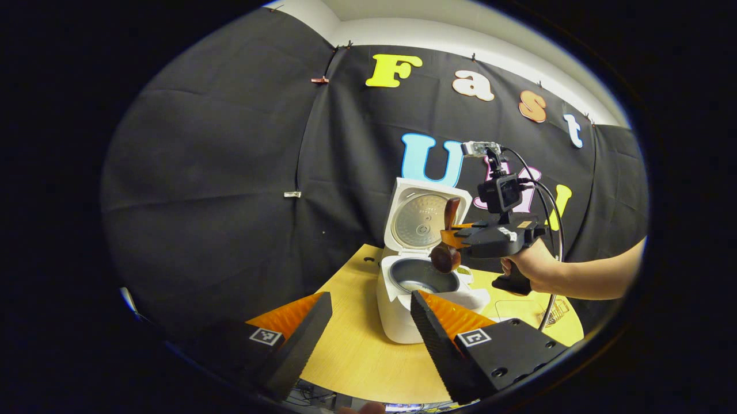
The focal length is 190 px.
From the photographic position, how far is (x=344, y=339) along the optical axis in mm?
338

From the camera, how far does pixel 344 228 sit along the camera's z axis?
3.135 ft

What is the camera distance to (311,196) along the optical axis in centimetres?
92.0

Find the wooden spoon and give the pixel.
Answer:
[445,249]

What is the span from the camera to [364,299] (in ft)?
1.680

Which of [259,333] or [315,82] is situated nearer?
[259,333]

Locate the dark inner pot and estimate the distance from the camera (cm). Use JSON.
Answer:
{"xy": [421, 277], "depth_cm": 55.4}

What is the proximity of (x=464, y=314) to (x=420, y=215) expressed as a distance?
433 millimetres

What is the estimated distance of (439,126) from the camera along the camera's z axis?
0.745 metres

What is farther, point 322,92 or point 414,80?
point 322,92

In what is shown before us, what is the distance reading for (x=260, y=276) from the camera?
73.8 cm

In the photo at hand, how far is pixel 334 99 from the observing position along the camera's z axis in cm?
80.5

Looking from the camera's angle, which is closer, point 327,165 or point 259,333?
point 259,333

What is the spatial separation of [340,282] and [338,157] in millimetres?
650

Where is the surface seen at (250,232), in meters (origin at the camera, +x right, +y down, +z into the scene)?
(-0.514, 0.106, 0.669)

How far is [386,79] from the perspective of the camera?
733 mm

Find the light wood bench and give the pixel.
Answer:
(357, 350)

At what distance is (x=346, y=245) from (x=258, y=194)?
54.3 cm

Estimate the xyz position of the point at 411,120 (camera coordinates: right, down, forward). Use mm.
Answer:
(200, -492, 768)

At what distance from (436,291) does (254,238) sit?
76.0 cm
